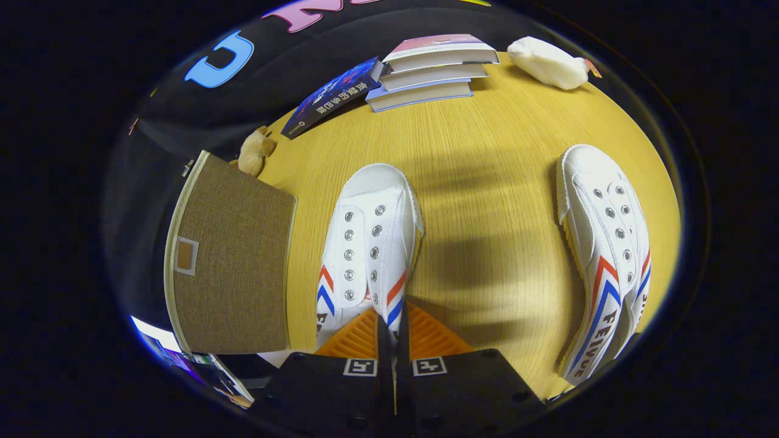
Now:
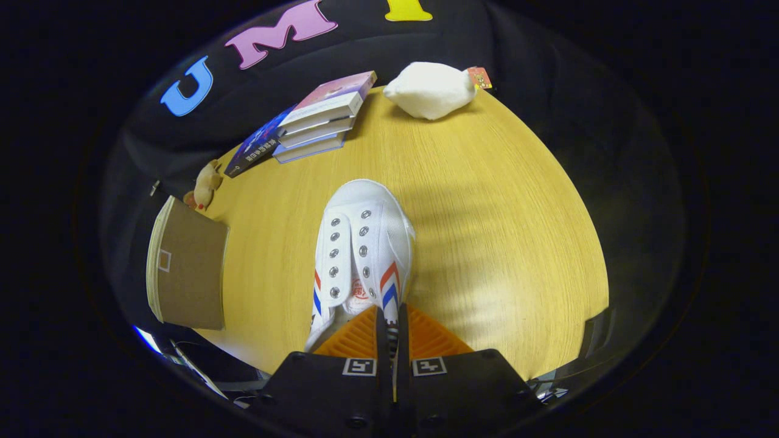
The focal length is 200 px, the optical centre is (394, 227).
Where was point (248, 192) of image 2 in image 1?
[325, 149]
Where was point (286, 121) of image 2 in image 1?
[393, 58]
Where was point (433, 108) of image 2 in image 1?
[569, 79]
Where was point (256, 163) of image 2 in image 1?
[333, 116]
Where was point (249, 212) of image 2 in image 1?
[332, 173]
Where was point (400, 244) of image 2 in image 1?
moved
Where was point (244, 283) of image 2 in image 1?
hidden
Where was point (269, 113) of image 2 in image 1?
[330, 73]
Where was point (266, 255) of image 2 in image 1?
hidden
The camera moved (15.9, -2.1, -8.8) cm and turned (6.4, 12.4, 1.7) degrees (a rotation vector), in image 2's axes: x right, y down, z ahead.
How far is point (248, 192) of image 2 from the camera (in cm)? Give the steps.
Match in image 1: (325, 149)
Lens distortion: too large to triangulate
Depth by eye ≈ 38.0 cm
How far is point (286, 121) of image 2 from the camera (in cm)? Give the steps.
Match in image 1: (393, 58)
Lens distortion: too large to triangulate
Depth by eye ≈ 29.1 cm
